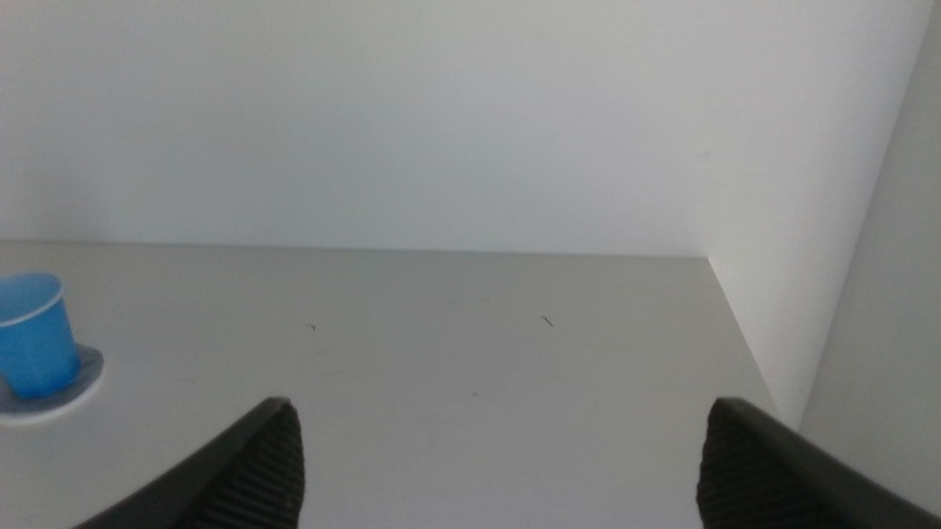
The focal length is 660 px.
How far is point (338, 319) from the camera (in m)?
0.603
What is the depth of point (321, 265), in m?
0.681
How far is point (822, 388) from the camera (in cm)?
74.4
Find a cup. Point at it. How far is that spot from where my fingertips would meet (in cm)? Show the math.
Where the fingertips would meet: at (507, 440), depth ~ 11.9 cm
Cup: at (36, 337), depth ~ 46.7 cm
Ahead = object depth - fingertip depth = 46.7 - 11.9 = 34.8 cm
Right of the fingertips ~ -31.1 cm
Down from the fingertips ~ 2.0 cm
Total distance = sqrt(ahead**2 + right**2 + down**2) = sqrt(34.8**2 + (-31.1)**2 + 2.0**2) = 46.7 cm
